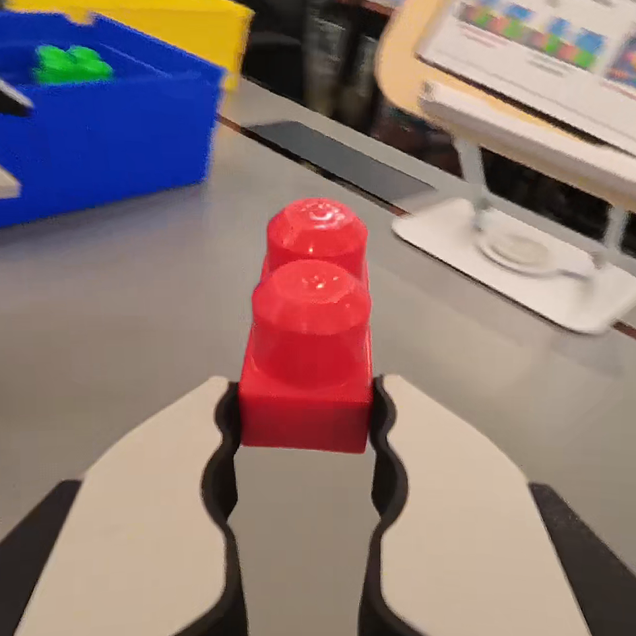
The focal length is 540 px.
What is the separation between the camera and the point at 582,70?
1.444 feet

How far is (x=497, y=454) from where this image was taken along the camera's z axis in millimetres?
97

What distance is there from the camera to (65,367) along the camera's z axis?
0.33 m

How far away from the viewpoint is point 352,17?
4.509 feet

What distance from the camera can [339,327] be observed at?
4.59 inches

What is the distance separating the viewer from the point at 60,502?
0.08m

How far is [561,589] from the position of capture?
69mm

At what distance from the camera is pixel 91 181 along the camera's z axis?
495 millimetres
